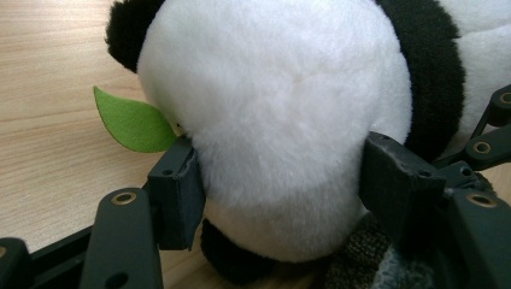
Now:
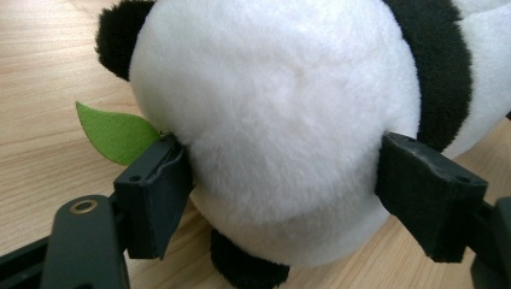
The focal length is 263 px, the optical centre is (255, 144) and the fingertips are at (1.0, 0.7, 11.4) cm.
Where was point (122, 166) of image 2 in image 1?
[129, 150]
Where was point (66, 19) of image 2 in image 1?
[76, 0]
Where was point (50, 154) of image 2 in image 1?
[56, 132]
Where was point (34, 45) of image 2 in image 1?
[44, 24]
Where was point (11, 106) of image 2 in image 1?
[21, 83]
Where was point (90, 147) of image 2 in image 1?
[94, 127]
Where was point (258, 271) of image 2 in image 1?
[242, 263]
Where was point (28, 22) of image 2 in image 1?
[39, 0]
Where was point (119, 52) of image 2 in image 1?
[129, 45]
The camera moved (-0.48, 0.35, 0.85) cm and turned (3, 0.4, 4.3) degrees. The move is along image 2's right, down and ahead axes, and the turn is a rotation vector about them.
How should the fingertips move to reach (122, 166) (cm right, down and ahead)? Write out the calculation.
Same point in image 1: (129, 150)
Lens distortion: small
With the camera's turn undone = (129, 150) rotated by (-3, -0.4, -4.3) degrees = (128, 173)
Parallax in y = 173 - 166 = 7 px, too small to triangulate
Depth by eye: about 14.0 cm
Right of the camera = (x - centre x) * depth / focal length = (122 - 255) * 14.0 / 263 = -7.1 cm
Down from the camera = (y - centre y) * depth / focal length = (166 - 144) * 14.0 / 263 = 1.2 cm
From the fingertips = (right, down, depth) - fingertips = (-7.1, 1.2, 14.0) - (1.0, 0.7, 11.4) = (-8.1, 0.5, 2.6) cm
If I closed now, would that point be between the fingertips? no
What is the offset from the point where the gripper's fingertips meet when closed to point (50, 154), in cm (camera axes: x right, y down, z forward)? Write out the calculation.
Same point in image 1: (56, 132)
Lens distortion: small
With the camera's turn undone = (56, 132) rotated by (-3, -0.4, -4.3) degrees = (53, 161)
Parallax in y = 161 - 154 = 7 px, too small to triangulate
Depth by eye: about 13.0 cm
Right of the camera: about -10.3 cm
Down from the camera: about 0.5 cm
From the fingertips = (right, down, depth) - fingertips = (-10.3, 0.5, 13.0) - (1.0, 0.7, 11.4) = (-11.3, -0.2, 1.6) cm
If I closed now, would that point be between the fingertips? no
